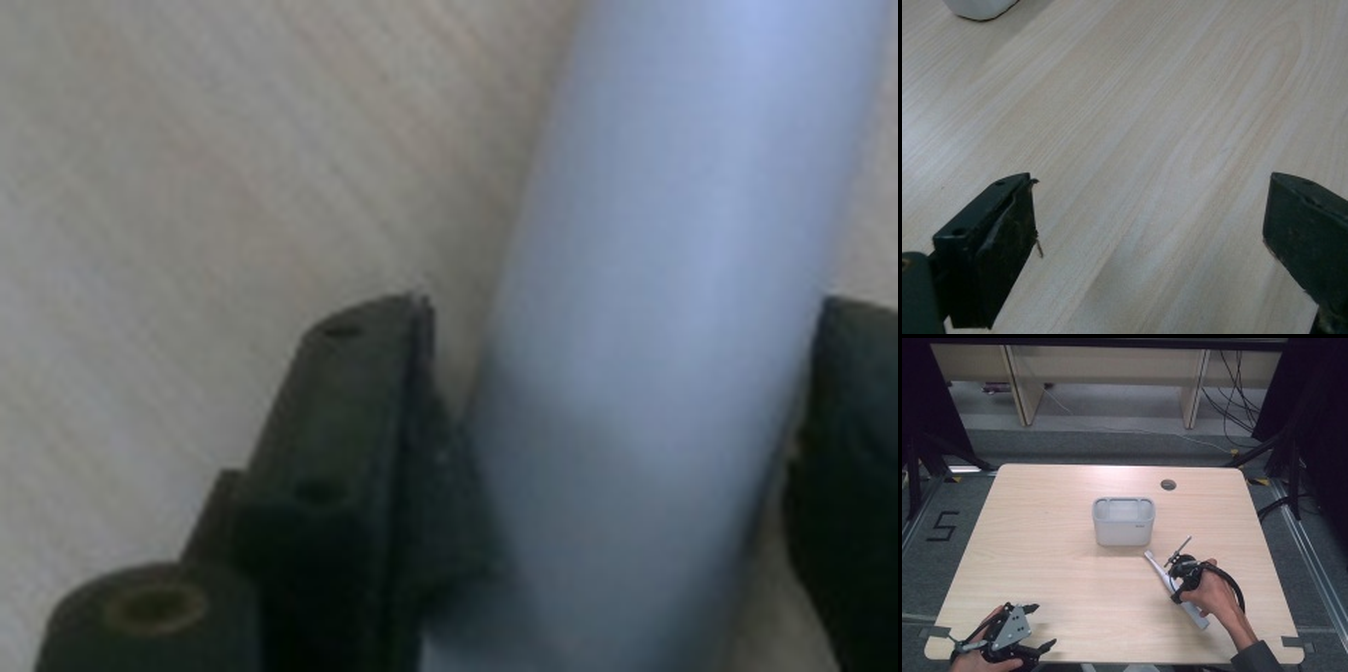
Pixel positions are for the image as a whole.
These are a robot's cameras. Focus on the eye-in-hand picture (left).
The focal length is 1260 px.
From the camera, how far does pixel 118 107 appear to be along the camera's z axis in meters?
0.118

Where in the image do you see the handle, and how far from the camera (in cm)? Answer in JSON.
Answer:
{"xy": [727, 55], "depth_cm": 8.2}

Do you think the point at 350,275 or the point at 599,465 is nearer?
the point at 599,465

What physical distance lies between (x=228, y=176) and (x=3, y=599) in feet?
0.154

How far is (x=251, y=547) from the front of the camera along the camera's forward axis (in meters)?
0.071

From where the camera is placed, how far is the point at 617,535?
85 millimetres

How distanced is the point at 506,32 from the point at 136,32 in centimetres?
3.4

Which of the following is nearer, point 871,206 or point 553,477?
point 553,477

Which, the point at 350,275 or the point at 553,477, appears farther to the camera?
the point at 350,275

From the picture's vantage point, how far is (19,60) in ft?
0.386

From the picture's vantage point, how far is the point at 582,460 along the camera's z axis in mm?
85

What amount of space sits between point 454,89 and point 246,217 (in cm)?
2.3

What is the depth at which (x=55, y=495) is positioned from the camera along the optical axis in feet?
0.403

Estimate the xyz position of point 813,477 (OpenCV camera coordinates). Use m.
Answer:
(0.027, 0.010, 0.092)

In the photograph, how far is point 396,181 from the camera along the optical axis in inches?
4.59

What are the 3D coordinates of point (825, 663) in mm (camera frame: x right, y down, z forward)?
(36, 31, 120)

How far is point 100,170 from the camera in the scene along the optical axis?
0.389ft

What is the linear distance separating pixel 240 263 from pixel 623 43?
0.157 feet
